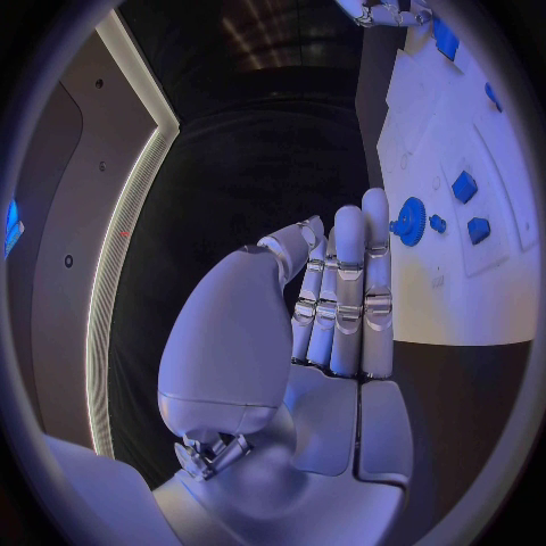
Operator: Say the depth of the spot at pixel (299,171). I need it in cm. Number only.
Robot: 64.2
Operator: is the camera less than 30 cm away from the gear located at (410,220)
(Y/N)
Robot: Y
Operator: Check whether the spot at pixel (174,156) lies at a greater depth than the spot at pixel (146,284). (Y/N)
Robot: Y
Operator: If I'm looking through this camera, how far away is the spot at pixel (205,117)? I need it in cm. Number only.
Robot: 101.2
Operator: Can you tell how far the spot at pixel (397,170) is from the camera? I need it in cm. Number only.
Robot: 21.4
Operator: Estimate the real-world distance between the spot at pixel (174,156) and the gear located at (410,220). I need it in cm. Number only.
Robot: 152.0
Operator: Is it more than 35 cm from the camera to the spot at pixel (207,256)? (Y/N)
Robot: Y
Operator: Say the depth of the spot at pixel (406,329). I need it in cm. Number only.
Robot: 18.3
